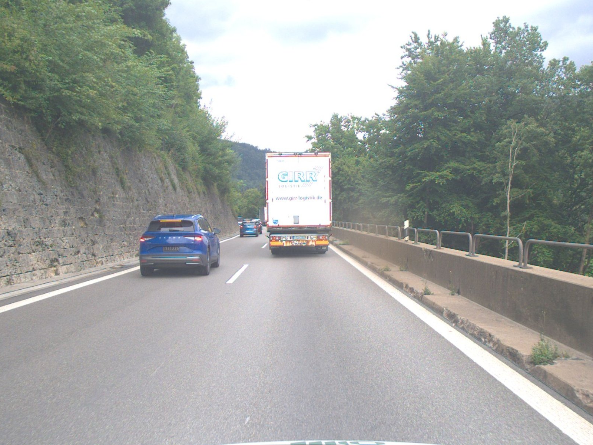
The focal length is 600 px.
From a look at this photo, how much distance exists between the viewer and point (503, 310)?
8.90 m

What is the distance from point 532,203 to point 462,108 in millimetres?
10473

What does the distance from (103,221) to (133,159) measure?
7453mm

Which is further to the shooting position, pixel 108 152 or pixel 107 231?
pixel 108 152

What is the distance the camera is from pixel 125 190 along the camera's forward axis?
80.7ft

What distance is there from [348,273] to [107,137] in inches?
481

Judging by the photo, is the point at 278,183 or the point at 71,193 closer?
the point at 71,193

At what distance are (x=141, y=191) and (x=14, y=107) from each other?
11.8 m

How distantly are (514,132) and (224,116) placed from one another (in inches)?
974

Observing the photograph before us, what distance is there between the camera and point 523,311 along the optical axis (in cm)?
814

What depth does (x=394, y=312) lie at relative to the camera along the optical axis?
32.0ft

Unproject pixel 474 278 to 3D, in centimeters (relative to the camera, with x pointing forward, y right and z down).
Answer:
(1030, 308, 92)

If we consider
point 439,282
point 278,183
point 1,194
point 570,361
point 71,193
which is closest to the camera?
point 570,361

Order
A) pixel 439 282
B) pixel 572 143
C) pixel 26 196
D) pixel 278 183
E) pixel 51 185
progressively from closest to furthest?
pixel 439 282 → pixel 26 196 → pixel 51 185 → pixel 278 183 → pixel 572 143

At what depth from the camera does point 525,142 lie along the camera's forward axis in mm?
49086

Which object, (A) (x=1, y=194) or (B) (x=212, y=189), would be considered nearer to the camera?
(A) (x=1, y=194)

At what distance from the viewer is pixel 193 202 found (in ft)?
137

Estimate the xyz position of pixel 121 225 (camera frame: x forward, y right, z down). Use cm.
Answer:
(2282, -664, 10)

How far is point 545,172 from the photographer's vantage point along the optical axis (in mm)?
53013

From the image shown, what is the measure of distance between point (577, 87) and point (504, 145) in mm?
8286

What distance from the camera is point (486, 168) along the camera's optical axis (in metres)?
52.1

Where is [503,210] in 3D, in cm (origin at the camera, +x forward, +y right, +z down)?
(5369, 1864, -106)

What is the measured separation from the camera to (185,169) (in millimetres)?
41680
